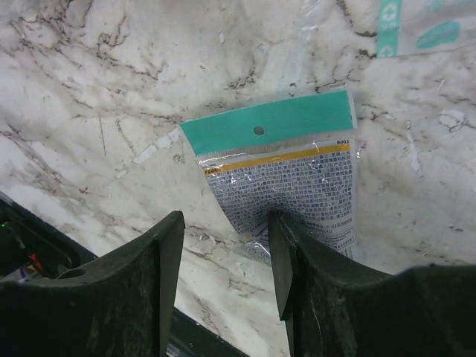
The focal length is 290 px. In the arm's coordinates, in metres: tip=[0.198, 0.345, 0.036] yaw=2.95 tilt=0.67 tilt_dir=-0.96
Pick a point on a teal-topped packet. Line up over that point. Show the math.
Teal-topped packet: pixel (281, 155)
Spot straight below the gripper: (231, 210)
Error right in the picture ≈ 0.022 m
Error up in the picture ≈ 0.033 m
Picture right, in the arm's axes = (cos(yaw), sin(yaw)) = (cos(2.95), sin(2.95)) = (-0.982, 0.190)
Picture up, in the arm's axes = (-sin(yaw), cos(yaw)) = (-0.190, -0.982)
Move = error right × picture right + error up × picture up = 0.022 × (-0.982, 0.190) + 0.033 × (-0.190, -0.982) = (-0.028, -0.028) m
Goal = tip + move = (0.198, 0.345) + (-0.028, -0.028) = (0.170, 0.317) m
Distance to move = √((-0.028)² + (-0.028)²) = 0.040 m
Lined up already (within 0.02 m)? 0.040 ≥ 0.02, so no
